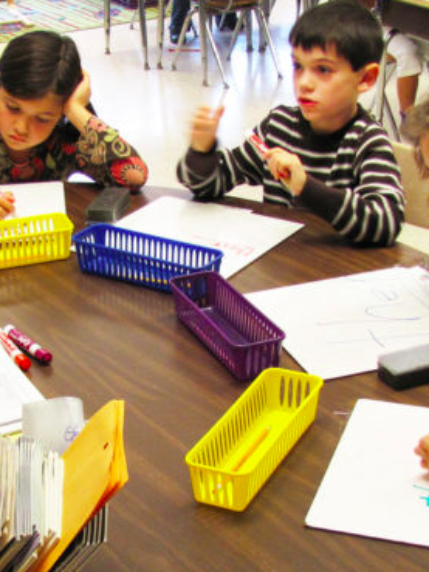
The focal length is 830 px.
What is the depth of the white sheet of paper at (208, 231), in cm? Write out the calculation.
Edges: (115, 224), (302, 226)
True span: about 37.1 cm
Span in the image = sqrt((302 - 115)^2 + (226 - 224)^2) = 187 px
Distance from the camera = focal length * true span / span in the image = 830 * 37.1 / 187 = 164.7 cm
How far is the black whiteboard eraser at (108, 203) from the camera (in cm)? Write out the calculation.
Edges: (87, 206), (129, 206)
True span: about 8.5 cm
Span in the image = 129 - 87 = 42 px
Distance from the camera = focal length * true span / span in the image = 830 * 8.5 / 42 = 168.0 cm
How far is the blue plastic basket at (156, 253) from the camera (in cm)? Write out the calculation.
Edges: (72, 238), (218, 272)
True span: about 26.1 cm
Span in the image = sqrt((218 - 72)^2 + (272 - 238)^2) = 150 px
Distance from the camera = focal length * true span / span in the image = 830 * 26.1 / 150 = 144.4 cm
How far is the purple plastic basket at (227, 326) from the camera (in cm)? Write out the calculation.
Edges: (179, 276), (271, 367)
True span: about 19.3 cm
Span in the image = sqrt((271 - 179)^2 + (367 - 276)^2) = 129 px
Distance from the camera = focal length * true span / span in the image = 830 * 19.3 / 129 = 124.2 cm
